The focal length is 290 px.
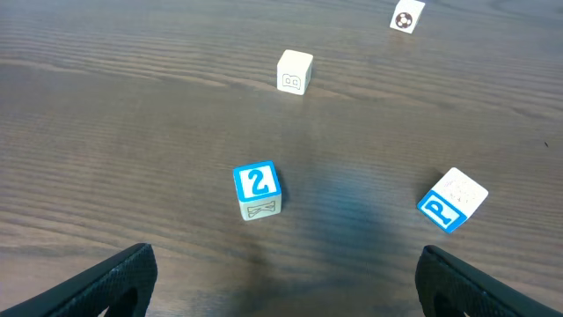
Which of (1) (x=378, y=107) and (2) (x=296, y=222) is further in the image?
(1) (x=378, y=107)

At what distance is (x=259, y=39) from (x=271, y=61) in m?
0.048

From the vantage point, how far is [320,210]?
0.225 metres

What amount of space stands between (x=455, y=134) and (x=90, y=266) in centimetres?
32.5

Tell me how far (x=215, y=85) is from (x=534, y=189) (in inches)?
12.25

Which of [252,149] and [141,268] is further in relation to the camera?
[252,149]

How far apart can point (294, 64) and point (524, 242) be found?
0.792 feet

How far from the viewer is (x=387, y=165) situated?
25.2 centimetres

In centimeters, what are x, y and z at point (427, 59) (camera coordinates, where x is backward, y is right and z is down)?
(-34.4, 17.5, -12.1)

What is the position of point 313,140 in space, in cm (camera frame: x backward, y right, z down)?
(-26.6, 2.8, -1.7)

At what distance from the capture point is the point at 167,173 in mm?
241

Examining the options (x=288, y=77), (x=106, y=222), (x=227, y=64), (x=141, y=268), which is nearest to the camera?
(x=141, y=268)

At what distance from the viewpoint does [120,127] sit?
10.64 inches

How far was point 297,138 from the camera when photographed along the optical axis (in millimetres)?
267

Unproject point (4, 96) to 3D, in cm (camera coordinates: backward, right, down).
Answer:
(-29.1, -28.6, -6.5)

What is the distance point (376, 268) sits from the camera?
0.200 metres

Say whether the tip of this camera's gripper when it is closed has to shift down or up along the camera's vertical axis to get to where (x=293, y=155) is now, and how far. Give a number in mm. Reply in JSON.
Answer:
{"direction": "up", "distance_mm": 37}

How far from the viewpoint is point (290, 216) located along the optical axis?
0.222 metres

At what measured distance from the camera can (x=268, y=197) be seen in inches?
7.75

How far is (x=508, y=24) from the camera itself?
0.397 meters

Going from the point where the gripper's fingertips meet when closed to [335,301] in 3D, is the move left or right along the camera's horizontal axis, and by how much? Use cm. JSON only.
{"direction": "right", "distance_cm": 3.5}

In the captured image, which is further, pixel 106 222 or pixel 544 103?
pixel 544 103

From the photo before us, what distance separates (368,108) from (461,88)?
11.6 cm

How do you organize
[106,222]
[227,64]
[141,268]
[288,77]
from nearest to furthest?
[141,268] → [106,222] → [288,77] → [227,64]

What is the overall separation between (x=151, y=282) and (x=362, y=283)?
0.146m

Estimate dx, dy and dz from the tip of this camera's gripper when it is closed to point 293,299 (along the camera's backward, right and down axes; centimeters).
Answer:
(-9.2, 0.8, 5.9)

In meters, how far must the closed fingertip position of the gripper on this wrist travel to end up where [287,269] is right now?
0.112
